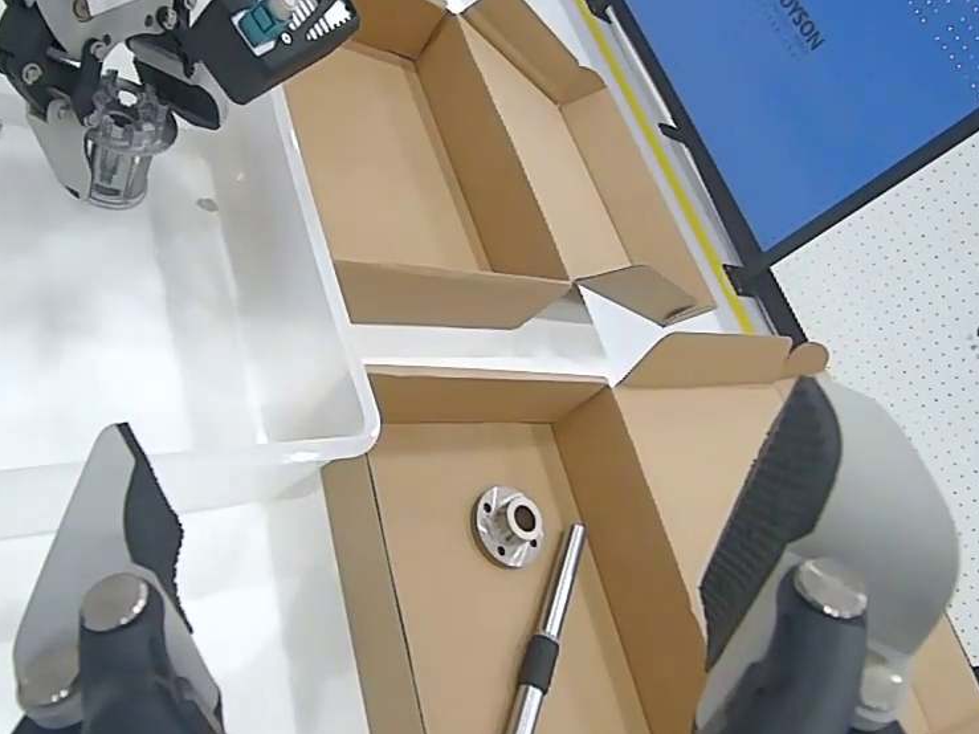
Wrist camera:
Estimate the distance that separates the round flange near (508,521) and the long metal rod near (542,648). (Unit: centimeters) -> About 7.7 centimeters apart.
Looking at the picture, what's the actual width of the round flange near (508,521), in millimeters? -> Around 53 millimeters, I'd say.
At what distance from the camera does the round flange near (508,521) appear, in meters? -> Its depth is about 0.413 meters.
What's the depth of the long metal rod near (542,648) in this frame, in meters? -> Around 0.377 meters.
